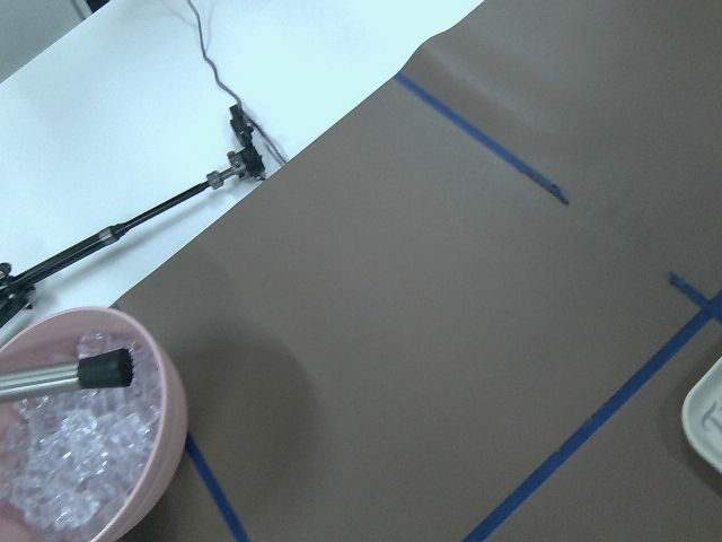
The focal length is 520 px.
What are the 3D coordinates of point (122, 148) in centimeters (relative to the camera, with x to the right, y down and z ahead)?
(-30.7, -16.1, 67.4)

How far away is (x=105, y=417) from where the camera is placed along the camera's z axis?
44.9cm

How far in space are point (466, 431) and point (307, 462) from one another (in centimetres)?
13.6

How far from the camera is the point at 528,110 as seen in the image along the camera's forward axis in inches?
21.27

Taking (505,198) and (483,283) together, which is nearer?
(483,283)

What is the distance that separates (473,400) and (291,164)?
12.53 inches

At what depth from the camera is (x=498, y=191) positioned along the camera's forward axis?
509 mm

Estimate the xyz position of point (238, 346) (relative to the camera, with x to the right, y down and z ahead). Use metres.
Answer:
(-0.118, 0.069, 0.503)

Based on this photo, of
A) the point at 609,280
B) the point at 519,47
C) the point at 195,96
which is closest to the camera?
the point at 609,280

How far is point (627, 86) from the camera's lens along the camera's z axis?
0.525 meters

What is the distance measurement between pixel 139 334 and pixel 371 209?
0.247m

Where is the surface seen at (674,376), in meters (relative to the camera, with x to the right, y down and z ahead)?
(0.243, 0.080, 0.407)

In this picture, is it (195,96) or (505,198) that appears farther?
(195,96)

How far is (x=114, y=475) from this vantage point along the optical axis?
42.9 cm

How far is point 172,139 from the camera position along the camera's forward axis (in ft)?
2.168

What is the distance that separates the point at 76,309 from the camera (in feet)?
1.471

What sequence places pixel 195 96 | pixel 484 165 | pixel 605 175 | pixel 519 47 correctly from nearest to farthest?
pixel 605 175 → pixel 484 165 → pixel 519 47 → pixel 195 96

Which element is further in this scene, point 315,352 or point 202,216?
point 202,216

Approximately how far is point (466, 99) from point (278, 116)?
0.739 ft

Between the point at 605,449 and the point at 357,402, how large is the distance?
0.651 feet

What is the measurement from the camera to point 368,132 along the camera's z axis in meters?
0.577

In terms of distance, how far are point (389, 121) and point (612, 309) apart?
0.300m

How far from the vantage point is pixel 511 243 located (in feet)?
1.587
